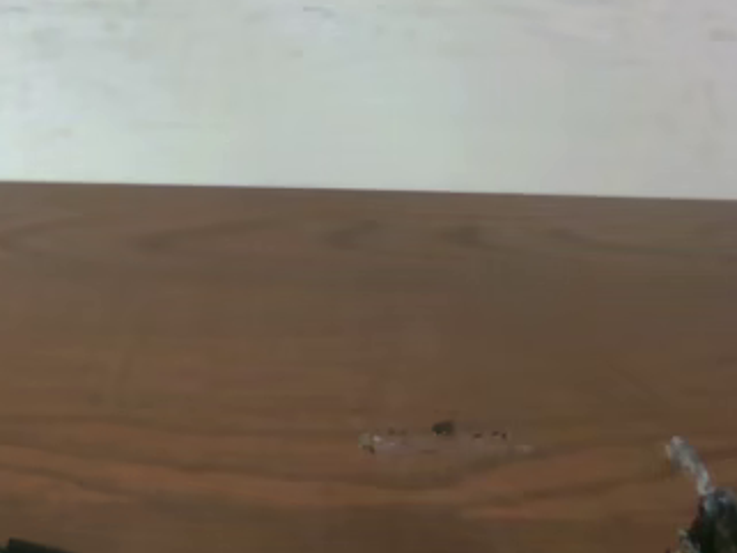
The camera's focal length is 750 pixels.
**Point [161, 304] and point [506, 430]: which of them is farther from the lens?**
point [161, 304]

**Point [136, 365] — depth in inches?**
15.7

**Can you tell me whether point [441, 145] or point [503, 297] is closer to the camera?**
point [503, 297]

**If I'm looking through this camera, how far away is point [47, 439] in inches?**
13.5

**Compute the depth of point [582, 439] in camera coordinates. Use inches.**
14.6

